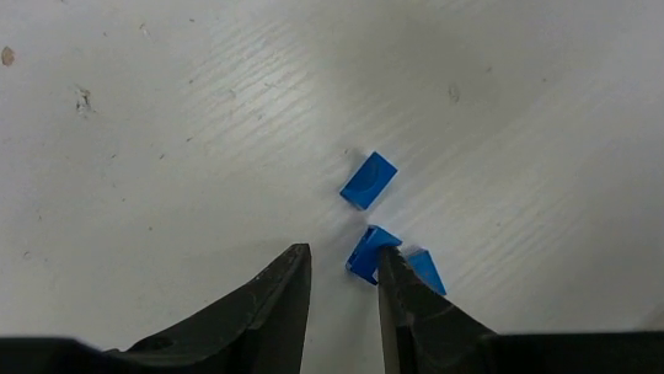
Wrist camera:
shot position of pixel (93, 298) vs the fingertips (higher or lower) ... Lower.
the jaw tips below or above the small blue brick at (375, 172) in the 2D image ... Below.
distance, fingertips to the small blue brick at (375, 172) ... 0.03 m.
